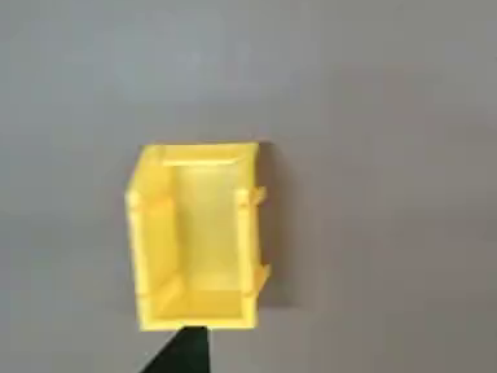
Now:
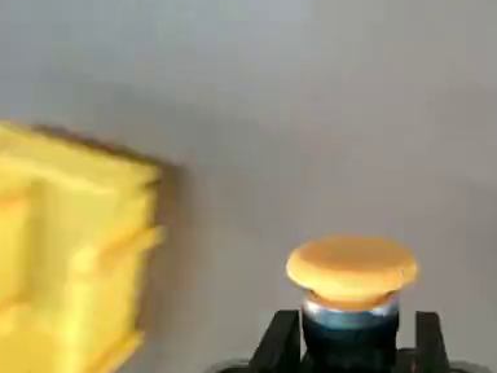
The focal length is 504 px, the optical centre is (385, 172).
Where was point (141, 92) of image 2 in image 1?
[232, 104]
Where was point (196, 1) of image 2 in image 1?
[254, 38]
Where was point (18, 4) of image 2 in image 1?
[142, 73]
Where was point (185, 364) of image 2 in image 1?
[301, 279]
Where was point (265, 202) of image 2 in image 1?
[327, 148]
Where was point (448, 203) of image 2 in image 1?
[437, 113]
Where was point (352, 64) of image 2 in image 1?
[356, 47]
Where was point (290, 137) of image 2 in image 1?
[332, 103]
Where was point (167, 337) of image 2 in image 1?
[285, 264]
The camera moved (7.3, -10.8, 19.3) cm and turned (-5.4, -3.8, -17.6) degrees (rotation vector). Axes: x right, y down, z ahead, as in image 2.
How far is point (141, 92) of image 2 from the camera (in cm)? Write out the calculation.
Match in image 1: (232, 104)
Lens distortion: small
Corrected for the turn = (232, 104) rotated by (5.4, 3.8, 17.6) degrees = (299, 19)
Shift in x = 299 - 141 = 158 px
Pixels from centre = 299 - 385 = -86 px
Depth = (focal length · move right - pixels from centre · move ahead) / shift = (504 · 7.3 - (-86) · 19.3) / 158 = (3679.2 - (-1659.8)) / 158 = 5339 / 158 = 33.8 cm
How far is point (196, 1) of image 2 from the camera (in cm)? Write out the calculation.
Match in image 1: (254, 38)
Lens distortion: small
Corrected for the turn = (254, 38) rotated by (5.4, 3.8, 17.6) degrees = (340, -41)
Shift in x = 340 - 196 = 144 px
Pixels from centre = 340 - 385 = -45 px
Depth = (focal length · move right - pixels from centre · move ahead) / shift = (504 · 7.3 - (-45) · 19.3) / 144 = (3679.2 - (-868.5)) / 144 = 4547.7 / 144 = 31.6 cm
